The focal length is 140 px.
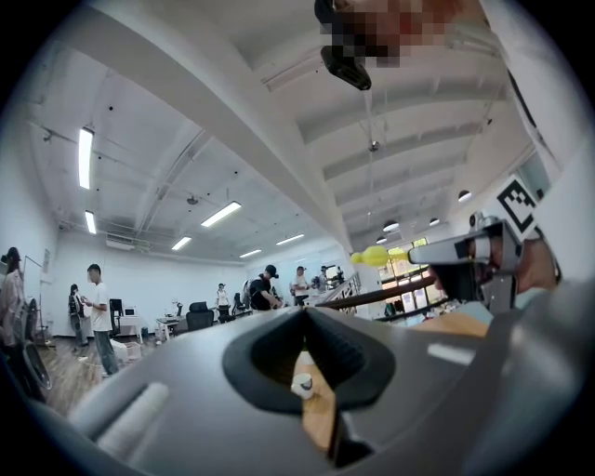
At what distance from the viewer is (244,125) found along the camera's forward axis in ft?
2.40

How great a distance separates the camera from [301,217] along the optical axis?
5.43 m

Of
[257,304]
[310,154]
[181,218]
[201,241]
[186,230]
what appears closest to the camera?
[257,304]

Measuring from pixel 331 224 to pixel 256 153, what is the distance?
215.0cm

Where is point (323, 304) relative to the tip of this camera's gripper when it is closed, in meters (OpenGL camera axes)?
(0.185, -0.528, -1.049)

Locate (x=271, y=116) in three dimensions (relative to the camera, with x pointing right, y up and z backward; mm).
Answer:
(-331, 1303, -1213)

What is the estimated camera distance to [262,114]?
1033 millimetres

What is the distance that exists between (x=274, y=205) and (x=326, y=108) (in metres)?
3.06

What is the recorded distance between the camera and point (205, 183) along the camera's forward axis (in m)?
2.79

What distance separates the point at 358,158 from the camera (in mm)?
3174

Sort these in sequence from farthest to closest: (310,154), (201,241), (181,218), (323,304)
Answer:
(201,241), (181,218), (310,154), (323,304)

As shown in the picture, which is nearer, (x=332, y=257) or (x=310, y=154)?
(x=310, y=154)

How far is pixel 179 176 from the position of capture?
2166 millimetres

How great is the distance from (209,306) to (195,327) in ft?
12.64

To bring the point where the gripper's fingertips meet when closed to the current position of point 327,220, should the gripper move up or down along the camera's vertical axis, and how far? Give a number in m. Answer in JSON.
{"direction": "up", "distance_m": 0.383}

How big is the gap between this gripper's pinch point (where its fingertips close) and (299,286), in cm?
371.0

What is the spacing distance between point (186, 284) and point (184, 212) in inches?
113.74

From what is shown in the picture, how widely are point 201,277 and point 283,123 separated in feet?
19.83

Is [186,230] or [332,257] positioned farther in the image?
[332,257]

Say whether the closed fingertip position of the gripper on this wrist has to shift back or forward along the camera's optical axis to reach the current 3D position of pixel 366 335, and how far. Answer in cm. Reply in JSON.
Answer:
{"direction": "back", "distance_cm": 5.0}

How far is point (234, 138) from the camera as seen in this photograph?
2.610ft

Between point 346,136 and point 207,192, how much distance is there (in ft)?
11.46

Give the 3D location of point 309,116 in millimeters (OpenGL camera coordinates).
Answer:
(127, 2171, -2050)

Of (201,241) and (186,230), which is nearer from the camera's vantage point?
(186,230)

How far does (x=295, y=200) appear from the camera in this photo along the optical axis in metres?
1.72

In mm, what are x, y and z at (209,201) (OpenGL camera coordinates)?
(-2495, 1002, -3349)

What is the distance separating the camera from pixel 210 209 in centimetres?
368.5
